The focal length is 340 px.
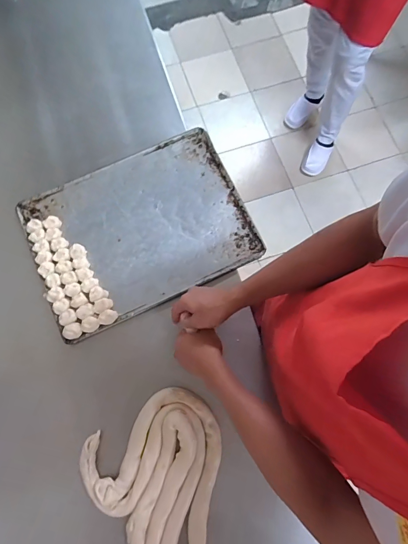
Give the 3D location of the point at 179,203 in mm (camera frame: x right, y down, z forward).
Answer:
(-53, -152, 742)

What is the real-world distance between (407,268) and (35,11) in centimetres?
108.2

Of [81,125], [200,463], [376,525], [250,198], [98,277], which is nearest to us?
[376,525]

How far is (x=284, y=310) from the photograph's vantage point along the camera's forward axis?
539 millimetres

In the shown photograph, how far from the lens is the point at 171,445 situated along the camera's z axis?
0.60 meters

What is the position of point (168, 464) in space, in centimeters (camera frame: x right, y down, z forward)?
(-6.4, 34.3, 59.9)

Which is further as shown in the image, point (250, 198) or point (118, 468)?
point (250, 198)

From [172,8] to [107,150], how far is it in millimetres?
1778

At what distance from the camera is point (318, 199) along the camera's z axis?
1.64 metres

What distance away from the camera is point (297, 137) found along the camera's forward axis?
1741 millimetres

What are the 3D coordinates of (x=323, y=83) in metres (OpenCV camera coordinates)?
(0.586, -0.923, 1.652)

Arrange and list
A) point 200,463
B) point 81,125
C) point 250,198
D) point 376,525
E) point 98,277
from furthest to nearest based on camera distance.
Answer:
1. point 250,198
2. point 81,125
3. point 98,277
4. point 200,463
5. point 376,525

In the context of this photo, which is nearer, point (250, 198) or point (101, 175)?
point (101, 175)

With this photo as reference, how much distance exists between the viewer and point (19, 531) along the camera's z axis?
629mm

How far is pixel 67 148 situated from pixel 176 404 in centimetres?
61.7

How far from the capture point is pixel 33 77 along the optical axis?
0.83 m

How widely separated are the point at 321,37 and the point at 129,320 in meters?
1.47

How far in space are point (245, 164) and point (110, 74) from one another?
0.96 meters

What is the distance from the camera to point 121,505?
582 mm

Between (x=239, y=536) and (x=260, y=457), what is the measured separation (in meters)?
0.27

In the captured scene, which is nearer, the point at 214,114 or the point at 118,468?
the point at 118,468

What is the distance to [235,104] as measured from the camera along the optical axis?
1776mm

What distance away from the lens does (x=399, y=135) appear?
1.76 metres
